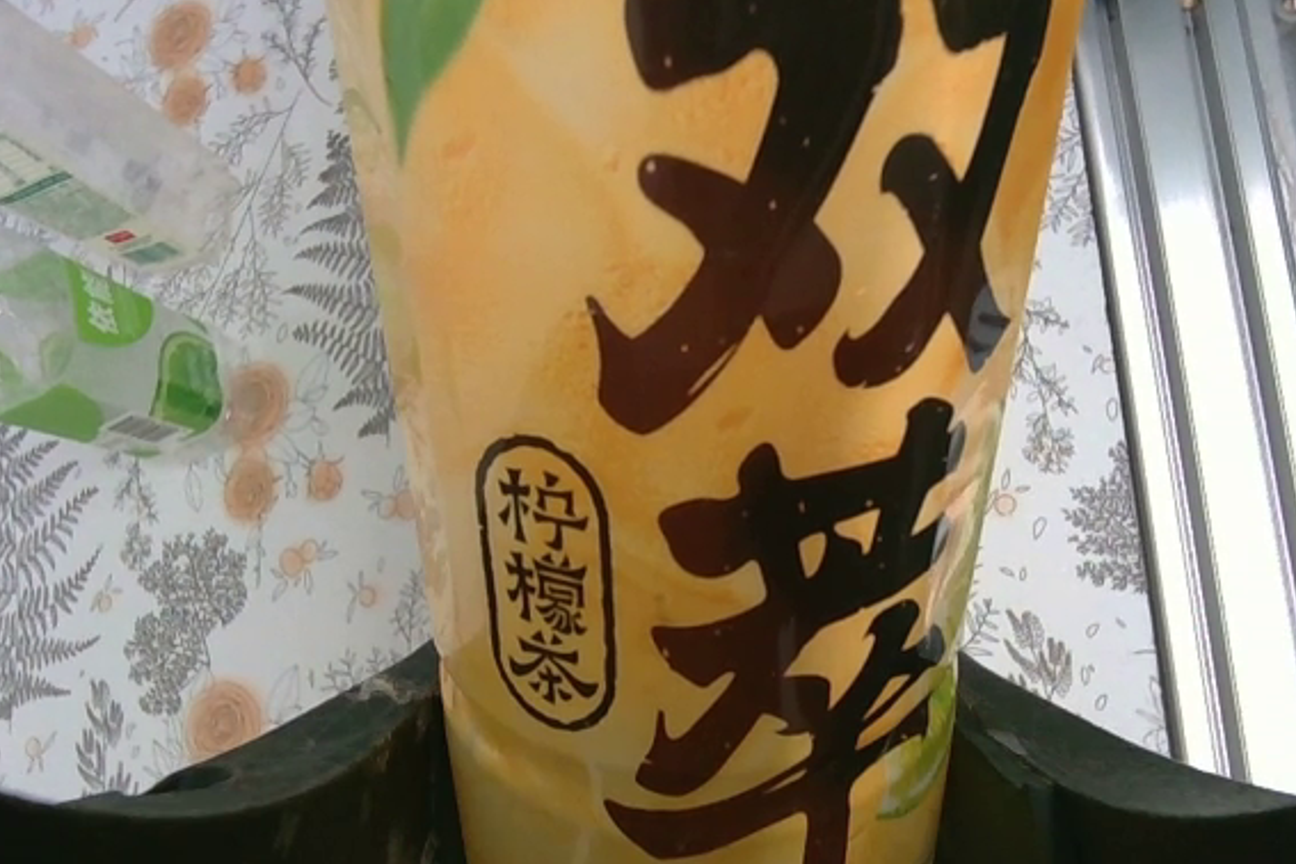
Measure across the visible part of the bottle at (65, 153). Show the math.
Real span ≈ 7.0 cm
Endpoints: (21, 216), (116, 82)
Apparent span = sqrt((116 - 21)^2 + (216 - 82)^2) = 164 px
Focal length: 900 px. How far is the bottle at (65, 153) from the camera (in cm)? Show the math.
Distance from the camera = focal length * real span / apparent span = 900 * 7.0 / 164 = 38.4 cm
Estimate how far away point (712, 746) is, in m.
0.073
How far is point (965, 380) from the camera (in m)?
0.068
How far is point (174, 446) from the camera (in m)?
0.390
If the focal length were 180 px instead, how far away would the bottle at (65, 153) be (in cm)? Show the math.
Distance from the camera = focal length * real span / apparent span = 180 * 7.0 / 164 = 7.7 cm
